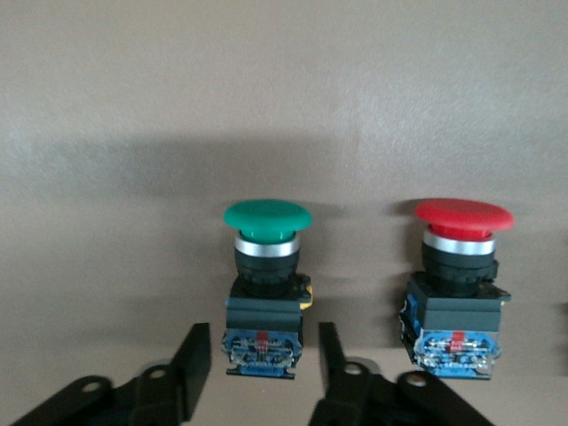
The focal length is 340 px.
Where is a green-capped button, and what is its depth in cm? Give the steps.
Pixel: (263, 221)
Edges: (225, 221), (311, 221)
Apparent size = 311 - 225 = 86 px
True size ≈ 3.6 cm
Depth = focal length · true size / apparent size = 340 · 3.6 / 86 = 14.2 cm
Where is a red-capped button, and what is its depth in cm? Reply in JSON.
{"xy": [458, 219], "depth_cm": 14.0}
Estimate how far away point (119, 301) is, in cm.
18.5
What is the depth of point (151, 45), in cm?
15.9
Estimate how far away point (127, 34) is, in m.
0.16
